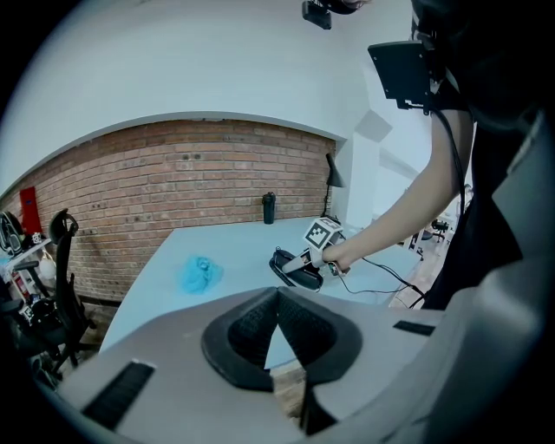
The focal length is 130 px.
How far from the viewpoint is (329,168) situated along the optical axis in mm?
1053

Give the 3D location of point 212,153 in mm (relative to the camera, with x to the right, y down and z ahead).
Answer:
(-393, -410, 710)

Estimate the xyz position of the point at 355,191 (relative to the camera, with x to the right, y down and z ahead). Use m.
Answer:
(0.641, -0.239, 0.966)

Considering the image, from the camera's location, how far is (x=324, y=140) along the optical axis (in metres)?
0.961

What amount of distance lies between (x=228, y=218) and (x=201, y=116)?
64.9cm

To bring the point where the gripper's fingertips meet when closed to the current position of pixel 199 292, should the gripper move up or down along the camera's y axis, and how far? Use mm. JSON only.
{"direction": "down", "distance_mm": 149}

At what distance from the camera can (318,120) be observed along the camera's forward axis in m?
0.756

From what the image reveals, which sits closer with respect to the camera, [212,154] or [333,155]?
[212,154]

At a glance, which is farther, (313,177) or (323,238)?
(313,177)

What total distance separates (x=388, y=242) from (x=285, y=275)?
304 mm

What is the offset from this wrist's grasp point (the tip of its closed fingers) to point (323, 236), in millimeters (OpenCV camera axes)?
(106, -14, 201)

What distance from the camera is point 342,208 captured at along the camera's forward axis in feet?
3.426

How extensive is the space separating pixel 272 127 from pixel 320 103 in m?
0.392

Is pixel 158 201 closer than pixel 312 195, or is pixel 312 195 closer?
pixel 158 201

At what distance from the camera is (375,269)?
42.4cm

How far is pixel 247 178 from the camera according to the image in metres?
0.832

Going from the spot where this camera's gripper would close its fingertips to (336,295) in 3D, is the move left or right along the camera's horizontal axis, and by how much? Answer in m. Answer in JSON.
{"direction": "right", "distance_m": 0.162}

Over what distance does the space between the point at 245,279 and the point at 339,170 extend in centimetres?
109.7

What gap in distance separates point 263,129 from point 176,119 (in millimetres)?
543

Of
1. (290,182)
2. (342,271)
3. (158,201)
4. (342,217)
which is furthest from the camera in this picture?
(342,217)

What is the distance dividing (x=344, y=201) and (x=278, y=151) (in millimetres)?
660

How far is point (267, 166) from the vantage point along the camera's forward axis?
0.858 m

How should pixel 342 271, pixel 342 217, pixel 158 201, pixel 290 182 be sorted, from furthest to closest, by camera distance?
1. pixel 342 217
2. pixel 290 182
3. pixel 158 201
4. pixel 342 271

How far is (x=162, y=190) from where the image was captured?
647 millimetres

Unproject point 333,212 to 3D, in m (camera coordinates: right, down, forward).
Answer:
(0.522, -0.069, 1.147)

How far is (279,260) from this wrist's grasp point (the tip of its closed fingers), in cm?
33.0

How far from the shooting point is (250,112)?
0.598m
